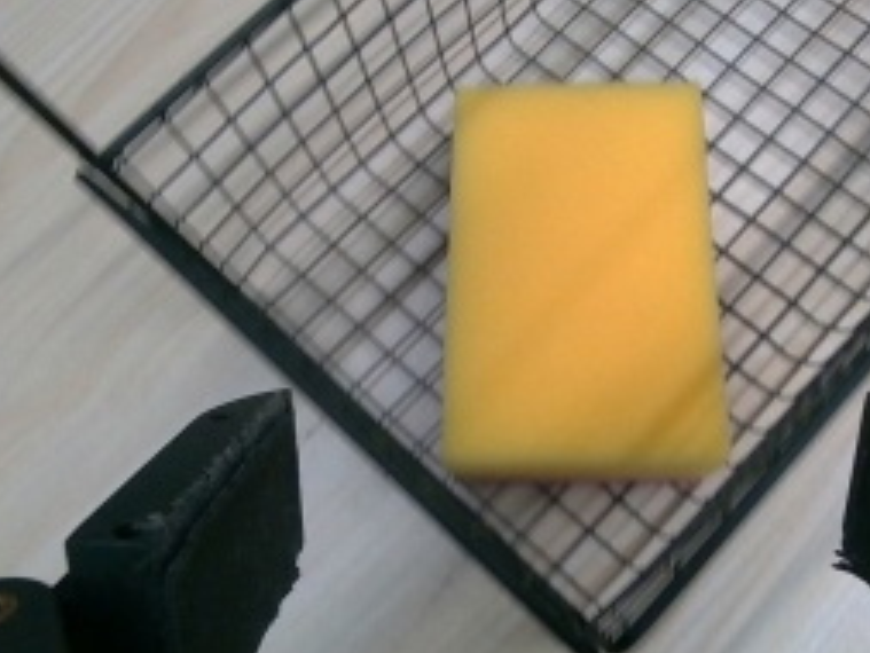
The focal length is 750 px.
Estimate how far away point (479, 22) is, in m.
0.248
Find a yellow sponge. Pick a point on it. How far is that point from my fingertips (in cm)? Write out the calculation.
Where the fingertips would meet: at (572, 434), depth ≈ 11.4 cm
Yellow sponge: at (579, 280), depth ≈ 18.8 cm
Ahead = object depth - fingertip depth = 18.8 - 11.4 = 7.4 cm
Right of the fingertips ≈ 0.8 cm
Down from the fingertips ≈ -3.4 cm
Straight-line distance = √(ahead² + right² + down²) = √(7.4² + 0.8² + (-3.4)²) = 8.2 cm
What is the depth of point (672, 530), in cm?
20.5
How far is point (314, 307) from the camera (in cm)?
22.8
